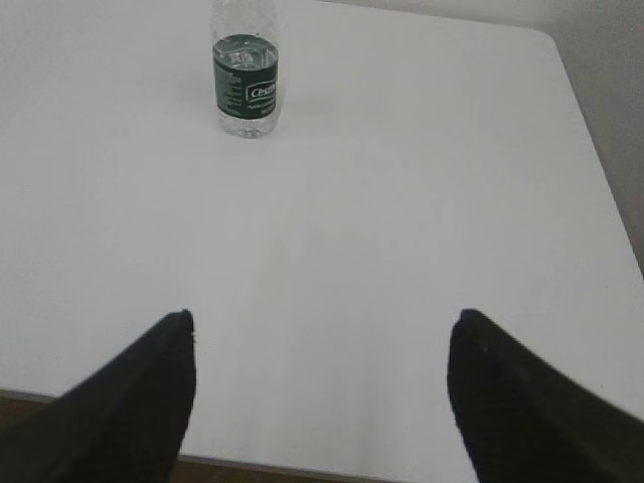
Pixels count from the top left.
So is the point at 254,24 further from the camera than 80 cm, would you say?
No
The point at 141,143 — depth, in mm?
476 mm
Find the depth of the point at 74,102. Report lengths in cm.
50 cm
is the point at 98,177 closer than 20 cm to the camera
No
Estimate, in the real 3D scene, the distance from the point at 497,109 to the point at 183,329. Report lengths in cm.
53 cm
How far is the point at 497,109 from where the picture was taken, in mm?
560 mm
